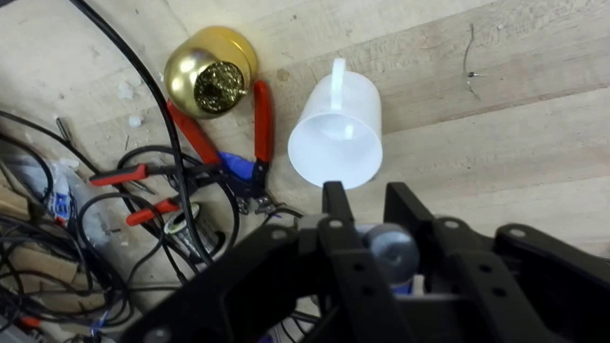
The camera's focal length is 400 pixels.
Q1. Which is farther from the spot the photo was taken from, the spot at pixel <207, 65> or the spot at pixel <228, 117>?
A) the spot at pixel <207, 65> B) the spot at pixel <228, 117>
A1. B

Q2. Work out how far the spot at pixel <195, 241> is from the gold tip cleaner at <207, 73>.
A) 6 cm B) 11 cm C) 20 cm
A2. C

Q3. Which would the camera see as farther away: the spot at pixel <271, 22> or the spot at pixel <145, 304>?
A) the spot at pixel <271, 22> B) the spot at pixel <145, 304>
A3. B

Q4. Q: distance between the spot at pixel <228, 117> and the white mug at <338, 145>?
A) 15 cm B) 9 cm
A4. A

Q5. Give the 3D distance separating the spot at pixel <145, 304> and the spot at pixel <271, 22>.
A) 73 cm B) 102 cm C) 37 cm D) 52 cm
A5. D

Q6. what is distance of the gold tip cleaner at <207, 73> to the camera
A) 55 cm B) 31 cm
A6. B

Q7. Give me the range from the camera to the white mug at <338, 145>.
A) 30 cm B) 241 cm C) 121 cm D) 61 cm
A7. A

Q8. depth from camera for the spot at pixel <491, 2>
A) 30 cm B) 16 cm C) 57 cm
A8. A

